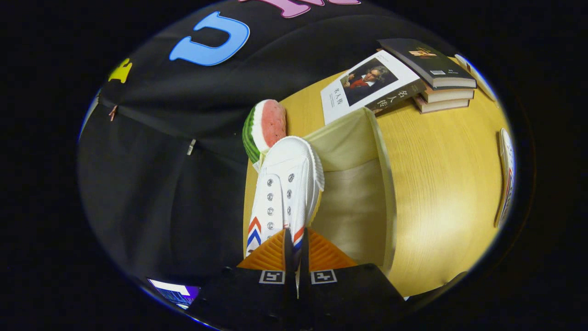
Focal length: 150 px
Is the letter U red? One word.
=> Blue
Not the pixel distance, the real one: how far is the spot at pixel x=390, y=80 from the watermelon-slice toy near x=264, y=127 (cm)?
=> about 36.7 cm
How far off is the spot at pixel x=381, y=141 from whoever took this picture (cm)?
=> about 14.0 cm
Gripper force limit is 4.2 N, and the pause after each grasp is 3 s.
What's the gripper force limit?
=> 4.2 N
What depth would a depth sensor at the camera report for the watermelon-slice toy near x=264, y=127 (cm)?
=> about 42.5 cm
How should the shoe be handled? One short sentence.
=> Grip it gently by its sides and lift it slowly so it doesn't slip.
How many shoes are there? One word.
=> One
